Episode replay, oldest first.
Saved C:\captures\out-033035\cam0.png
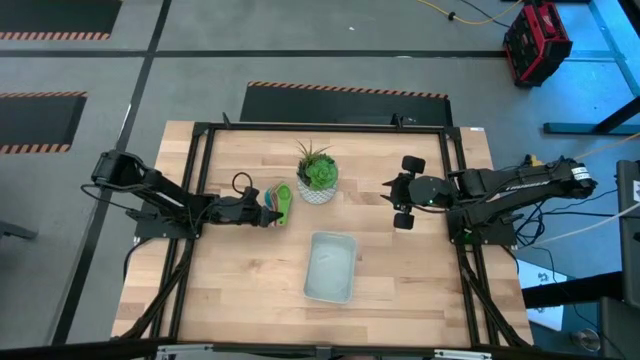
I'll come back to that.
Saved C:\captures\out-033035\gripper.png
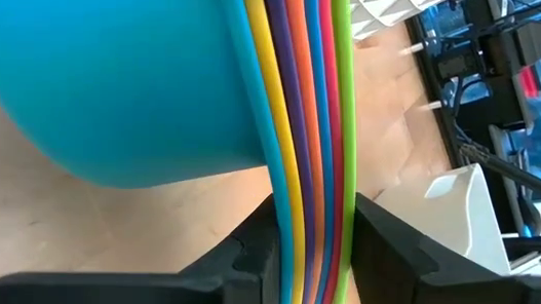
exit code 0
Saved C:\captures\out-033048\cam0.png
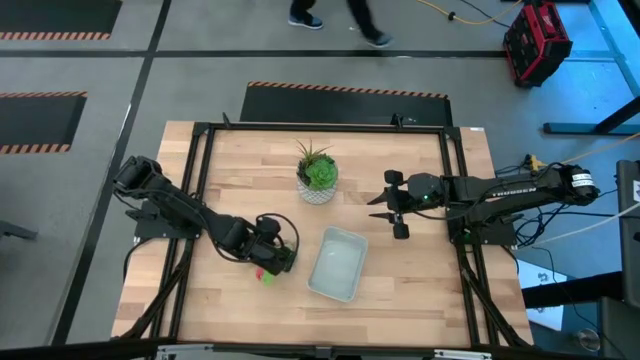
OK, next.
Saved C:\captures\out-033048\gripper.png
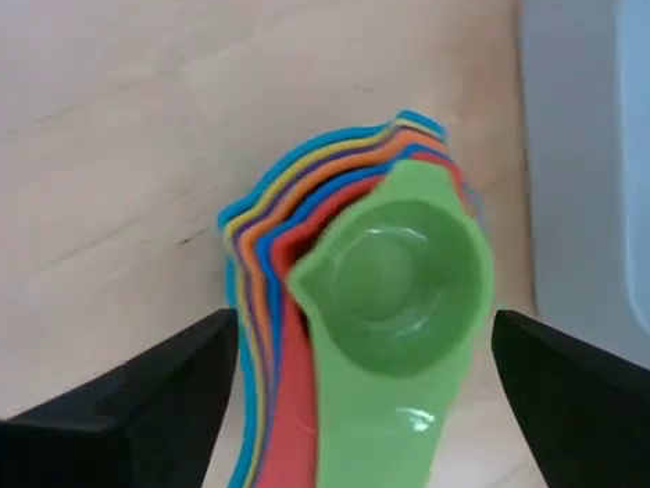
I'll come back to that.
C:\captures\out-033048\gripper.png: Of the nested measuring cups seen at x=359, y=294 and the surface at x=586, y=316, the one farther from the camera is the surface at x=586, y=316.
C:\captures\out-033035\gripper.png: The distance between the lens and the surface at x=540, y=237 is 58.5 cm.
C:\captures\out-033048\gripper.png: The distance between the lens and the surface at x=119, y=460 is 5.6 cm.
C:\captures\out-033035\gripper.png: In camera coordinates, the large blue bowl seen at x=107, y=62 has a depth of 6.5 cm.
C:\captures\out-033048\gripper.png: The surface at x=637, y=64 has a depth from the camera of 22.5 cm.
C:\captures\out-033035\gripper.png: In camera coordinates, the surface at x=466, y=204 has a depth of 20.0 cm.
